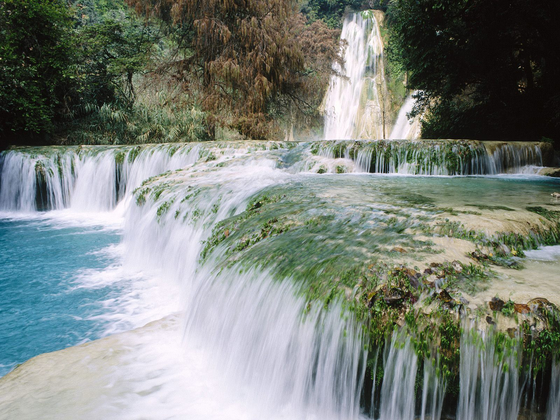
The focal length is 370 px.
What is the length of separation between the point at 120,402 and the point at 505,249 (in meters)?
3.12

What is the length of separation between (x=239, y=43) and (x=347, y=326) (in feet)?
56.9

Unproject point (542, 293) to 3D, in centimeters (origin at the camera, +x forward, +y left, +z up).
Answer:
(217, -154, -49)

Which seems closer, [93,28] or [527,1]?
[527,1]

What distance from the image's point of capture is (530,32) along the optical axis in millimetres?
11102

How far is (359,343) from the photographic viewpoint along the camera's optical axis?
2.25 meters

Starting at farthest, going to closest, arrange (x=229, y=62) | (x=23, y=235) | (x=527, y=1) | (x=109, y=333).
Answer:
(x=229, y=62) → (x=527, y=1) → (x=23, y=235) → (x=109, y=333)

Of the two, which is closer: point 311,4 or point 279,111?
point 279,111

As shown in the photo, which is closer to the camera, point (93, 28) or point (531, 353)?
point (531, 353)

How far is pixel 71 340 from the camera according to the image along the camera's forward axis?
384cm

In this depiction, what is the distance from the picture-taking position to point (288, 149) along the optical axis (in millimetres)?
10172

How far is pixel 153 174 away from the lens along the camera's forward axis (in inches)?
450

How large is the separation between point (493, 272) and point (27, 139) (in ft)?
56.4

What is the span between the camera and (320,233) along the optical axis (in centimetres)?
348

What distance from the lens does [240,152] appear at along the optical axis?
1084 centimetres

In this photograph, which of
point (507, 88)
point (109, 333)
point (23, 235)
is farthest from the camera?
point (507, 88)

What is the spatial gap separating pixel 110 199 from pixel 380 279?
1095 cm

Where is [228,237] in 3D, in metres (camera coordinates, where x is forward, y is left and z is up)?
(4.23, 0.60, -0.31)

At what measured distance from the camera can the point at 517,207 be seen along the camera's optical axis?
4.21 m

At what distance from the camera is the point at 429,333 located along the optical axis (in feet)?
6.86

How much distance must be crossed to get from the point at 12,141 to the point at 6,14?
4.62m

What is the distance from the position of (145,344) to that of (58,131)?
15.6 m

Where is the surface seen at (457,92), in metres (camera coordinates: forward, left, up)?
(14.20, -6.85, 4.53)
